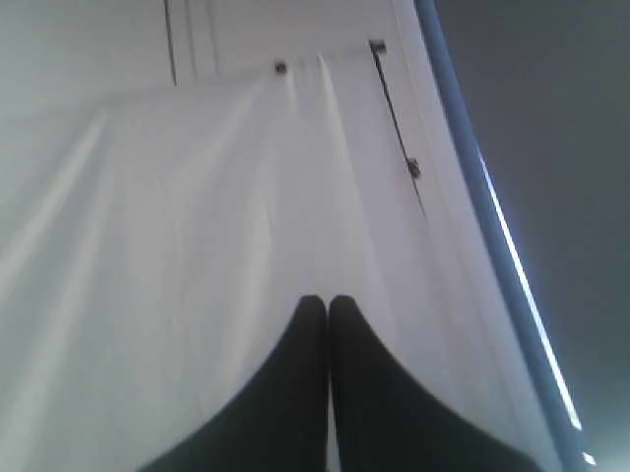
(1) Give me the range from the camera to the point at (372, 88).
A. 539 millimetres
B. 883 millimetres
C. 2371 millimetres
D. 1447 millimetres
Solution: A. 539 millimetres
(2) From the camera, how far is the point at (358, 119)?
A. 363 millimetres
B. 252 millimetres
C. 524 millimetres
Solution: C. 524 millimetres
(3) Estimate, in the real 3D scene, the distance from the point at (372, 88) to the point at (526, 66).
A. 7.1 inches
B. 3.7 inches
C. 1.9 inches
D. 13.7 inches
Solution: A. 7.1 inches
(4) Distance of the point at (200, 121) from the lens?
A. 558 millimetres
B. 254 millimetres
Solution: A. 558 millimetres
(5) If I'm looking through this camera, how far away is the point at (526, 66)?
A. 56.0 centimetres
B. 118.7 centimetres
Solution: A. 56.0 centimetres
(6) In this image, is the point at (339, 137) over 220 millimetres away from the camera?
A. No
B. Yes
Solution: B. Yes
